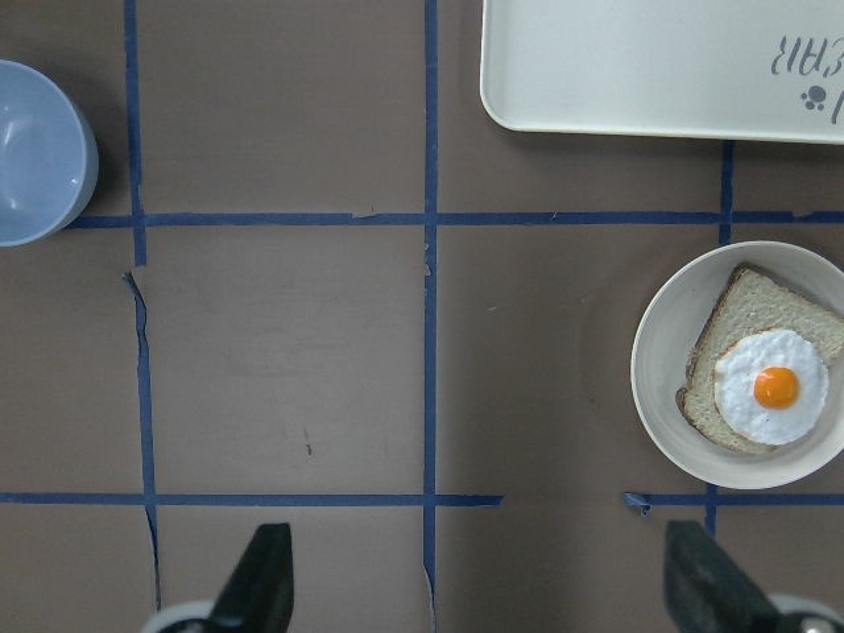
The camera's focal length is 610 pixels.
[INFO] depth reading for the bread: 19.1 inches
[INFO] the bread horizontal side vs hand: right
